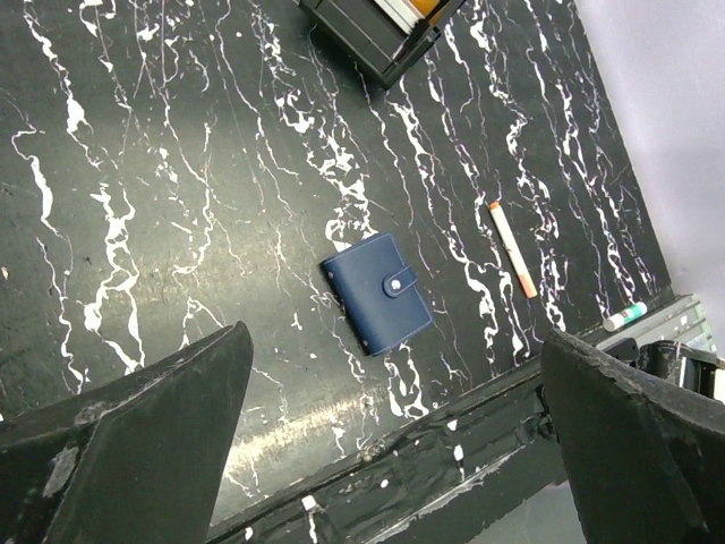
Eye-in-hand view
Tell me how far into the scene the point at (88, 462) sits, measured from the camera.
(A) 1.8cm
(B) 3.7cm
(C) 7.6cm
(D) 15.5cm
(C) 7.6cm
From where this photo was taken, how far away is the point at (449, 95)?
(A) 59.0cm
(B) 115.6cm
(A) 59.0cm
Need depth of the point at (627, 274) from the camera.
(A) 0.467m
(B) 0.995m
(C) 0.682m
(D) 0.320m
(C) 0.682m
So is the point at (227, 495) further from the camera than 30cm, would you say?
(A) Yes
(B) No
(A) Yes
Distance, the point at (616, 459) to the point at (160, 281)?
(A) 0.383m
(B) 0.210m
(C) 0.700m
(A) 0.383m
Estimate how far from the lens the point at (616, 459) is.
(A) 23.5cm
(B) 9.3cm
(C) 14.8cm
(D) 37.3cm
(B) 9.3cm
